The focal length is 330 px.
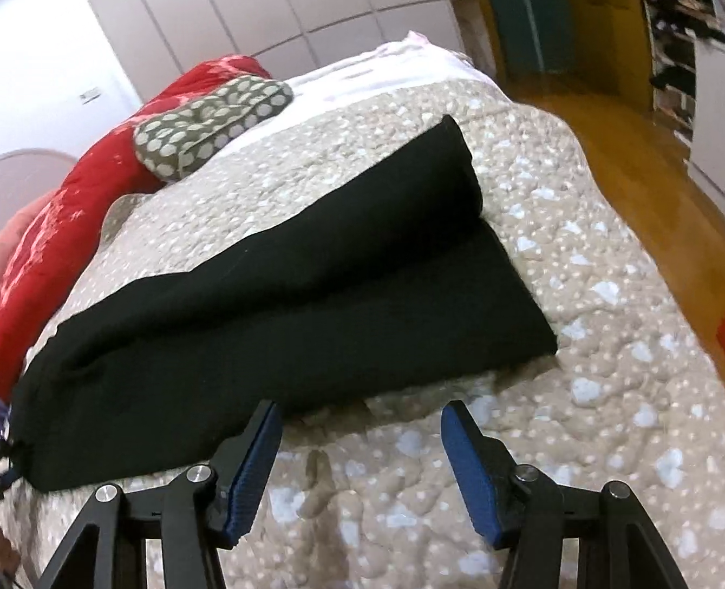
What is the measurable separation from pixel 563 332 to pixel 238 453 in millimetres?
147

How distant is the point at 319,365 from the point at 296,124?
59.0 centimetres

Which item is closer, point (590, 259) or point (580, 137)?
point (590, 259)

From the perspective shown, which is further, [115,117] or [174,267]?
[115,117]

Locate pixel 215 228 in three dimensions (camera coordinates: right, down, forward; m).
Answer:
(-0.169, -0.079, 0.355)

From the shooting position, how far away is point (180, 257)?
0.342 meters

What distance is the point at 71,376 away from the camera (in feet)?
0.737

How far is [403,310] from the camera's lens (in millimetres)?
165

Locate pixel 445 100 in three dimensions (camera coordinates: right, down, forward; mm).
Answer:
(109, -256, 378)

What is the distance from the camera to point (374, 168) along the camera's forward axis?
19.4 centimetres

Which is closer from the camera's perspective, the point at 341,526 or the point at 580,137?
the point at 341,526

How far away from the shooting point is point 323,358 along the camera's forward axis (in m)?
0.159

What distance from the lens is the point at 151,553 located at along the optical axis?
0.118m

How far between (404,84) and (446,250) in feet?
1.822

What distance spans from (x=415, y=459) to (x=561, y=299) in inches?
4.26

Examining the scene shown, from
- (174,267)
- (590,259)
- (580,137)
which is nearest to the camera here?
(590,259)

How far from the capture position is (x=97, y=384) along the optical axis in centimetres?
21.3

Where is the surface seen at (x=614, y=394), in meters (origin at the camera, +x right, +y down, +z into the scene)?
(0.111, 0.041, 0.111)

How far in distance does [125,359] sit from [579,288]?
32.3 cm

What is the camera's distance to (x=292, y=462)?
13.9 cm

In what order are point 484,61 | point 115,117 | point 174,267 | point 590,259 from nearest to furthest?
point 590,259, point 174,267, point 115,117, point 484,61

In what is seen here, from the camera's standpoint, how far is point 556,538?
4.7 centimetres

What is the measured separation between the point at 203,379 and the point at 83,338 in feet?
0.645
